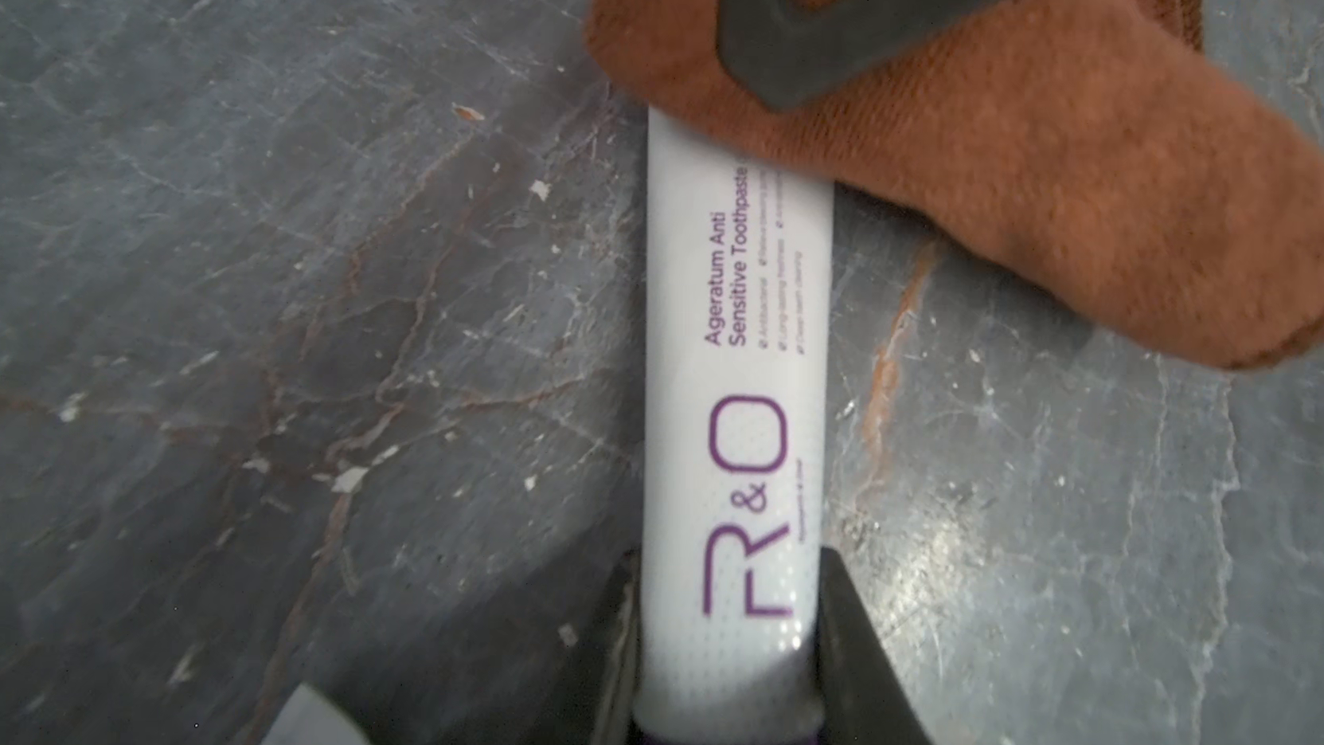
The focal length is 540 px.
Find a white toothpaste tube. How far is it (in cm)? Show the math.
Pixel: (737, 292)
Edge pixels: (646, 429), (823, 434)
Size in pixels = √((823 - 646)² + (434 - 429)²) = 177 px
Physical size ≈ 2.9 cm
Distance from the camera = focal length × physical size / size in pixels = 540 × 2.9 / 177 = 8.8 cm
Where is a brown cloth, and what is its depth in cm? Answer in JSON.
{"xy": [1103, 166], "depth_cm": 8.3}
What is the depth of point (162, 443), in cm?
9.3
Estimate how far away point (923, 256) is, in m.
0.130
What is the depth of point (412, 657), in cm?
8.8
